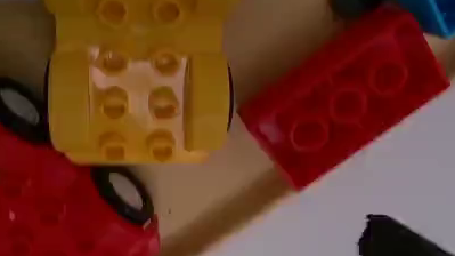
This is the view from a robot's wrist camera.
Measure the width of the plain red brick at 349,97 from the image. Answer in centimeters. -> 3.8cm
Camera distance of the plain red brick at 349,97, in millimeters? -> 154mm
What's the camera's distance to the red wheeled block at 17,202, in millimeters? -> 147mm
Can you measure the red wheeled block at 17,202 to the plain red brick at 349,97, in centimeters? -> 11.8cm
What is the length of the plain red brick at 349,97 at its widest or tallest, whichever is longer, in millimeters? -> 65mm
